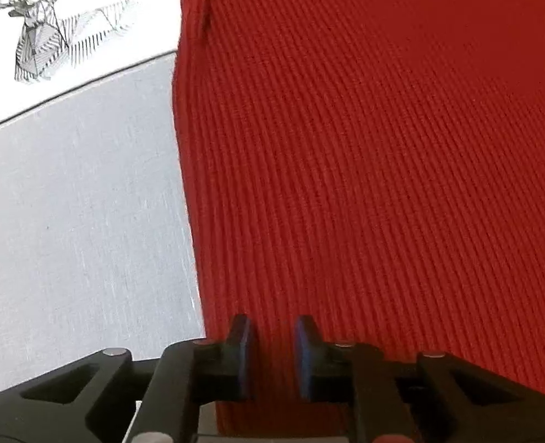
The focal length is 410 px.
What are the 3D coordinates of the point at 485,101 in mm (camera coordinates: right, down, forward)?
(130, -74, 220)

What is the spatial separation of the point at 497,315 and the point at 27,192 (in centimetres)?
29.3

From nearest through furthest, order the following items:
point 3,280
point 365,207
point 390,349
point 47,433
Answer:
point 47,433
point 390,349
point 365,207
point 3,280

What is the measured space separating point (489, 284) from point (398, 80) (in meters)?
0.129

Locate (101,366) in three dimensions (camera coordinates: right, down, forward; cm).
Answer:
(-4.0, 3.4, 8.6)

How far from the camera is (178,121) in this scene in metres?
0.228

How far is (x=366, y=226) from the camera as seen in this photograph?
18.7cm

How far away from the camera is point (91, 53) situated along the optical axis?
28.2 centimetres

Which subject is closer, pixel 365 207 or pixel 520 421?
pixel 520 421

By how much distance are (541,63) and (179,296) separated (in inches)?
11.27

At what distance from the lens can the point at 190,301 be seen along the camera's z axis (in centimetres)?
21.9

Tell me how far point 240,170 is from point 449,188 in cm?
10.7

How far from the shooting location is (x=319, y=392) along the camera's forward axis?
0.327 ft

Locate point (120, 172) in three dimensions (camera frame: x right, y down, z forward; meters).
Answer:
(-0.096, -0.031, 0.247)

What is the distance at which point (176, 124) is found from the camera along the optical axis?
0.227 metres

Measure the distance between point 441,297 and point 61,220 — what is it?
0.225m

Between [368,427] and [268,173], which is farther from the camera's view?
[268,173]

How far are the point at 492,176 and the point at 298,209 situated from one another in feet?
0.346

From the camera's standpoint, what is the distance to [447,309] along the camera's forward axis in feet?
0.558

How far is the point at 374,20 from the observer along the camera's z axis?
24.5 centimetres

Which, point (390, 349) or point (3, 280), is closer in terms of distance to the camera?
point (390, 349)

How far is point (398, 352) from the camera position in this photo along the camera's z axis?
164mm

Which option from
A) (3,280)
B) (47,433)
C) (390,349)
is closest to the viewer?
(47,433)
